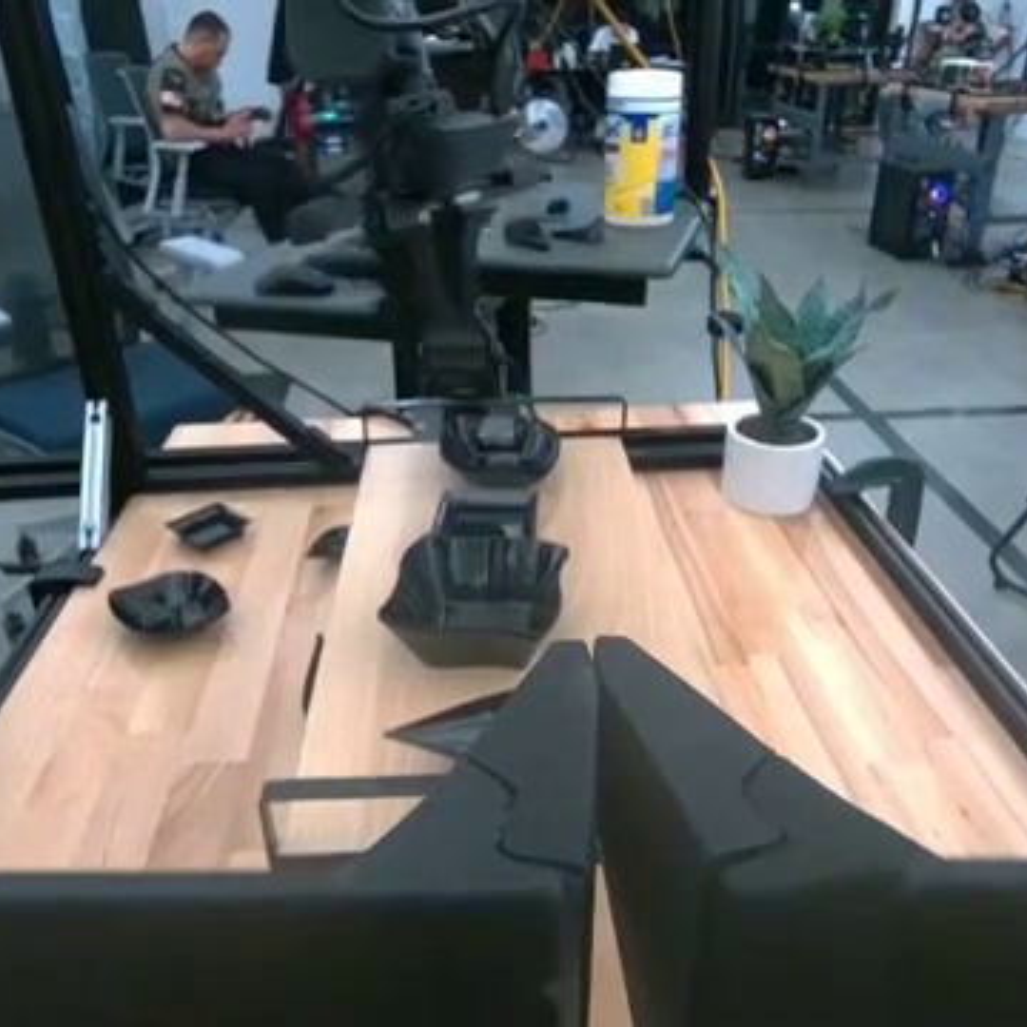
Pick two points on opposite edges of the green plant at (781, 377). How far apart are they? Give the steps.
Real size ≈ 14.0 cm
Endpoints: (767, 440), (801, 298)
Size in the image = √((801 − 767)² + (440 − 298)²) = 146 px
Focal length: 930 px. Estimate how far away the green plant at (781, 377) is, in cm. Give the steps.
Distance from the camera = focal length × real size / size in the image = 930 × 14.0 / 146 = 89.2 cm
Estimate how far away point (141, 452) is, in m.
0.970
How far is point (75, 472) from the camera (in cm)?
98.2
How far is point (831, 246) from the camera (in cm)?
511.0
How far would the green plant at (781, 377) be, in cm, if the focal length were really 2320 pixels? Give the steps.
Distance from the camera = focal length × real size / size in the image = 2320 × 14.0 / 146 = 222.5 cm
